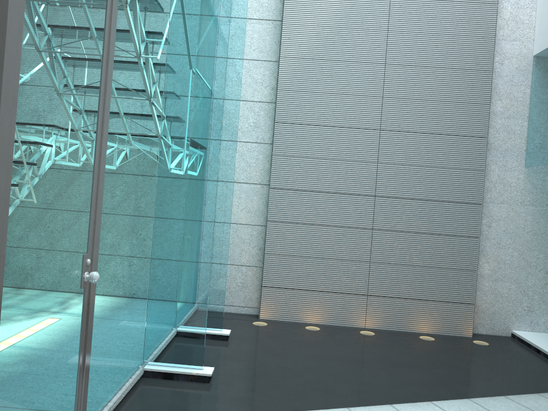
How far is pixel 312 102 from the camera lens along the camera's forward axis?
16.2 ft

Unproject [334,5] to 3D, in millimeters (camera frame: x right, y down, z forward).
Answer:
(571, -1885, 4909)

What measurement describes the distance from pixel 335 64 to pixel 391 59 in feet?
1.71

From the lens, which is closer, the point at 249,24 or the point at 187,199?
the point at 187,199

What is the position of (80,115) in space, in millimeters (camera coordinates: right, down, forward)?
(-753, -350, 2030)

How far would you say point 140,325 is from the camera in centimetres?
317

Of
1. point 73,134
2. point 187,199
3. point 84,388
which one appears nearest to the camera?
point 73,134

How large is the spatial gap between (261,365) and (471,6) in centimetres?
375

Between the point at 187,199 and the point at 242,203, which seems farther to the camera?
the point at 242,203

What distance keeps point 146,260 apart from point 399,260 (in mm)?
2616

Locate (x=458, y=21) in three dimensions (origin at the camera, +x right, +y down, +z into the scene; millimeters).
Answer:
(1724, -1716, 4885)

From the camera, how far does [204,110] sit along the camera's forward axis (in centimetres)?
325

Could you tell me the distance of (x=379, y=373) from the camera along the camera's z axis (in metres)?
3.67

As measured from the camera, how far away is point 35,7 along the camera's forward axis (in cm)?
162

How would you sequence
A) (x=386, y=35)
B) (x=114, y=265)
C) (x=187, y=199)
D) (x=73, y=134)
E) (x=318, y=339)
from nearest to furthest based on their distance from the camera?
(x=73, y=134)
(x=114, y=265)
(x=187, y=199)
(x=318, y=339)
(x=386, y=35)

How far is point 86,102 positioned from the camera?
82.1 inches

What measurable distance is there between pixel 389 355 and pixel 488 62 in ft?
9.30

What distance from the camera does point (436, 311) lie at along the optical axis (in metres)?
4.92

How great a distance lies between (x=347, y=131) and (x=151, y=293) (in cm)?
253

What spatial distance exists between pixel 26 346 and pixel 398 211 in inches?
148

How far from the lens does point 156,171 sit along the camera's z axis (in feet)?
10.6

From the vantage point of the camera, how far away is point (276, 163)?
4.95 m

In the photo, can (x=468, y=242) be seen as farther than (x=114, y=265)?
Yes
